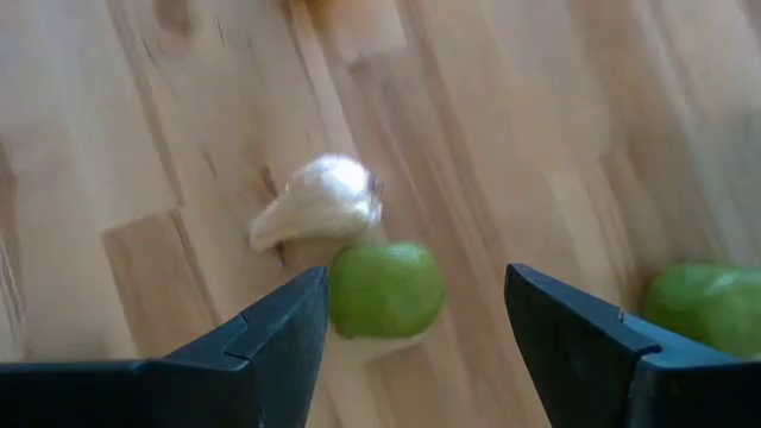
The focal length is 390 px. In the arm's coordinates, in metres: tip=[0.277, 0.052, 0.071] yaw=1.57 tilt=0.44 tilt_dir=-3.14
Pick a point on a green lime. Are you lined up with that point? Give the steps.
Green lime: pixel (704, 296)
Where the gripper would land: (414, 270)
Gap right in the image ≈ 0.124 m
Gap up in the image ≈ -0.011 m
Image right, in the arm's axes = (cos(yaw), sin(yaw)) = (cos(1.57), sin(1.57)) = (0.001, 1.000)
Image up, in the arm's axes = (-sin(yaw), cos(yaw)) = (-1.000, 0.001)
Move = gap right × image right + gap up × image up = 0.124 × (0.001, 1.000) + (-0.011) × (-1.000, 0.001) = (0.011, 0.124) m
Goal = tip + move = (0.277, 0.052) + (0.011, 0.124) = (0.288, 0.176) m
Distance to move = √(0.011² + 0.124²) = 0.124 m
Lined up (within 0.02 m)? 0.124 ≥ 0.02, so no
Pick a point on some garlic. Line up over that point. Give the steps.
Garlic: pixel (328, 207)
Where the gripper would land: (414, 270)
Gap right in the image ≈ -0.035 m
Gap up in the image ≈ 0.025 m
Image right, in the arm's axes = (cos(yaw), sin(yaw)) = (cos(1.57), sin(1.57)) = (0.001, 1.000)
Image up, in the arm's axes = (-sin(yaw), cos(yaw)) = (-1.000, 0.001)
Move = gap right × image right + gap up × image up = -0.035 × (0.001, 1.000) + 0.025 × (-1.000, 0.001) = (-0.025, -0.035) m
Goal = tip + move = (0.277, 0.052) + (-0.025, -0.035) = (0.252, 0.017) m
Distance to move = √((-0.025)² + (-0.035)²) = 0.043 m
Lined up before the move (within 0.02 m)? 0.043 ≥ 0.02, so no
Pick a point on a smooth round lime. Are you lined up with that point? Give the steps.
Smooth round lime: pixel (384, 279)
Where the gripper would land: (414, 270)
Gap right in the image ≈ -0.012 m
Gap up in the image ≈ -0.003 m
Image right, in the arm's axes = (cos(yaw), sin(yaw)) = (cos(1.57), sin(1.57)) = (0.001, 1.000)
Image up, in the arm's axes = (-sin(yaw), cos(yaw)) = (-1.000, 0.001)
Move = gap right × image right + gap up × image up = -0.012 × (0.001, 1.000) + (-0.003) × (-1.000, 0.001) = (0.003, -0.012) m
Goal = tip + move = (0.277, 0.052) + (0.003, -0.012) = (0.280, 0.040) m
Distance to move = √(0.003² + (-0.012)²) = 0.012 m
Lined up (within 0.02 m)? 0.012 < 0.02, so yes
